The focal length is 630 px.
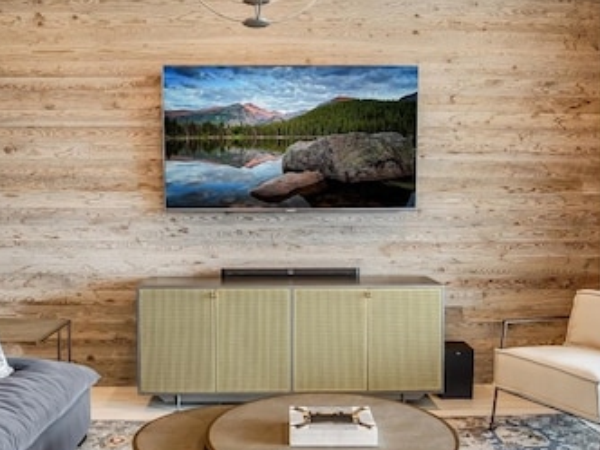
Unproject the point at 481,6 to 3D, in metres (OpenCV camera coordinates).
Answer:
(1.15, -1.39, 3.96)

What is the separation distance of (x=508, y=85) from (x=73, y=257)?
297cm

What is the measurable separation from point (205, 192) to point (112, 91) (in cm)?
87

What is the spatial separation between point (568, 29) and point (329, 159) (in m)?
1.76

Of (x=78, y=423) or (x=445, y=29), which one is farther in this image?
(x=445, y=29)

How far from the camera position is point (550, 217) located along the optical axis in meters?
4.10

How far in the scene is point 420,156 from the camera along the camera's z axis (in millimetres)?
4008

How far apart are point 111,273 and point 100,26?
1.56 m

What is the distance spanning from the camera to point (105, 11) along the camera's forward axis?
3.82 metres

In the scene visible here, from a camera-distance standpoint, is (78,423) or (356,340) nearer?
(78,423)

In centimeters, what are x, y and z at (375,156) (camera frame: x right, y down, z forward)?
(46, -43, 386)

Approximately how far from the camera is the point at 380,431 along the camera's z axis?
2263mm

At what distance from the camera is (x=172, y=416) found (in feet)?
7.94

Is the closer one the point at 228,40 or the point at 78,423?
the point at 78,423

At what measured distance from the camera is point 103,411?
3.56 metres

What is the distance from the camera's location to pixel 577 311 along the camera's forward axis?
11.9 feet

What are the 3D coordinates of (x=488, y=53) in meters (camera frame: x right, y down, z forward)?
(1.19, -1.10, 3.98)

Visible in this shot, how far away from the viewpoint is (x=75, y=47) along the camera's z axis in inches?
151

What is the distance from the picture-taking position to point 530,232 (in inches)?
161

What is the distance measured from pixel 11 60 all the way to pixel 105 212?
3.68ft

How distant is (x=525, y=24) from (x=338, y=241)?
1.82 metres
